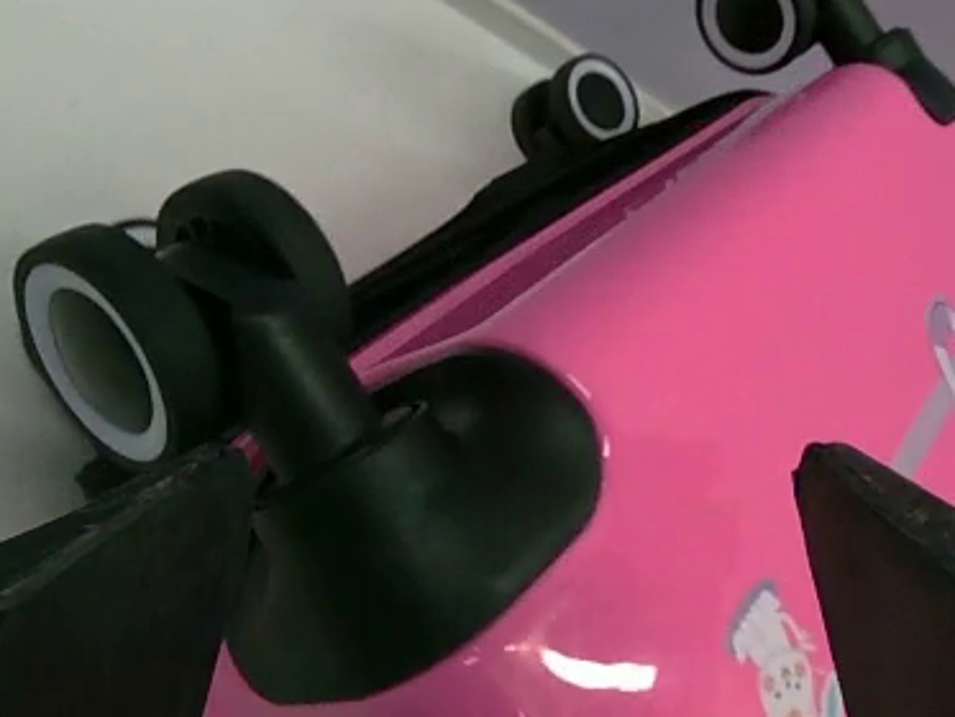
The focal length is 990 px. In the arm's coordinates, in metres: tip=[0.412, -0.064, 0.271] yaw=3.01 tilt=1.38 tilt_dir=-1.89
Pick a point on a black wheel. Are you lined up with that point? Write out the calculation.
Black wheel: at (756, 1)
Going straight down, the gripper lands at: (315, 524)
Error right in the picture ≈ 0.208 m
Error up in the picture ≈ 0.272 m
Picture right, in the arm's axes = (cos(yaw), sin(yaw)) = (cos(3.01), sin(3.01)) = (-0.991, 0.131)
Picture up, in the arm's axes = (-sin(yaw), cos(yaw)) = (-0.131, -0.991)
Move = error right · picture right + error up · picture up = 0.208 · (-0.991, 0.131) + 0.272 · (-0.131, -0.991) = (-0.242, -0.242) m
Goal = tip + move = (0.412, -0.064) + (-0.242, -0.242) = (0.170, -0.306) m
Length of the move = √((-0.242)² + (-0.242)²) = 0.342 m
Lined up (within 0.02 m)? 0.342 ≥ 0.02, so no
